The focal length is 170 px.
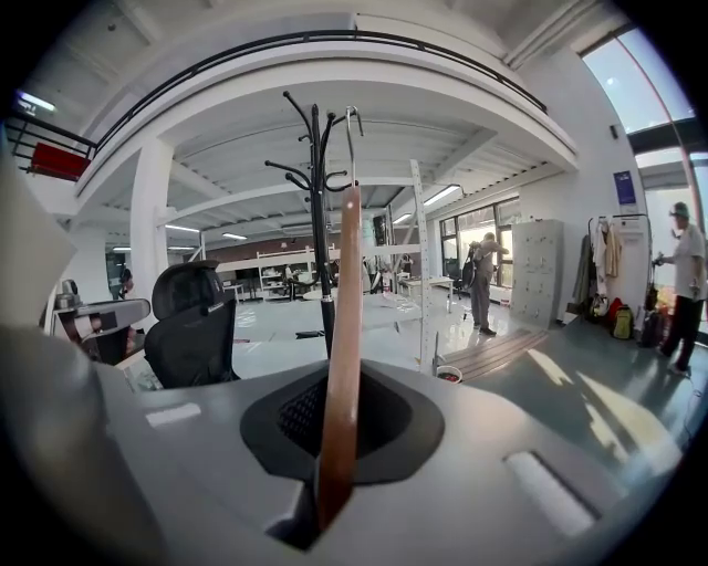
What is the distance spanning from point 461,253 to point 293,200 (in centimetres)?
473.3

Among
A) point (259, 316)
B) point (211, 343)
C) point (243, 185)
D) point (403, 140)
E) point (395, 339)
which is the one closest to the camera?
point (211, 343)

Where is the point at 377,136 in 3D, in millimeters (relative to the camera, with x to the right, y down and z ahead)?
(298, -1727, 1691)

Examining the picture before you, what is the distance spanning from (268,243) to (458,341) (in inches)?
211.13

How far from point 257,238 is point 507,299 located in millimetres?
6724

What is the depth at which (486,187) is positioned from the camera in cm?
307.0

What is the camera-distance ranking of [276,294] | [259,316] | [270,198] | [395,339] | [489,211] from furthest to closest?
[276,294] > [489,211] > [395,339] > [259,316] > [270,198]

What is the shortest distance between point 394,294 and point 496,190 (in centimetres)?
378.0

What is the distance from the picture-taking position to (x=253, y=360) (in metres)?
1.24

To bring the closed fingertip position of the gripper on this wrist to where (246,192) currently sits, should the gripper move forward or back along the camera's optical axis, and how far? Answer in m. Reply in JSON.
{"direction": "forward", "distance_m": 0.747}

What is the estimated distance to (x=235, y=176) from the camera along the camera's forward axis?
205.8 cm

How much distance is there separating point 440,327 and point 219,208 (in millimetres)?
3406

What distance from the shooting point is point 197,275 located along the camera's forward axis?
17.24 inches

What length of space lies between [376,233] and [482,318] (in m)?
2.51

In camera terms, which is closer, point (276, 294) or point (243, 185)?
point (243, 185)

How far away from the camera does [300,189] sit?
0.89 m

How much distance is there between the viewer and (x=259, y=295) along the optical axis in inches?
217.20

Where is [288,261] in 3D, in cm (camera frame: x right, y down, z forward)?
(-37.2, -8.9, 91.7)

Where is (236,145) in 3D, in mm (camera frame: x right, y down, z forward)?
(-1367, -1539, 1408)

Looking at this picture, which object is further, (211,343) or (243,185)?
(243,185)

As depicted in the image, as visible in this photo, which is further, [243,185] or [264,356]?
[243,185]

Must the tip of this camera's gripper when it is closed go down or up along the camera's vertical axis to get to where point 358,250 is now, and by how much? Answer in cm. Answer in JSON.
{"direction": "up", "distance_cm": 7.1}

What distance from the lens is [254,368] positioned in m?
1.13

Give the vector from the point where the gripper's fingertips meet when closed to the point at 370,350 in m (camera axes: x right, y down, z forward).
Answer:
(0.146, 0.569, 1.230)

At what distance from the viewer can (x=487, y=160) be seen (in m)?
2.00

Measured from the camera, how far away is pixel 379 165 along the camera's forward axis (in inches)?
94.20

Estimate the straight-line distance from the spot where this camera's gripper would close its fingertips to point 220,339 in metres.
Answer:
0.80
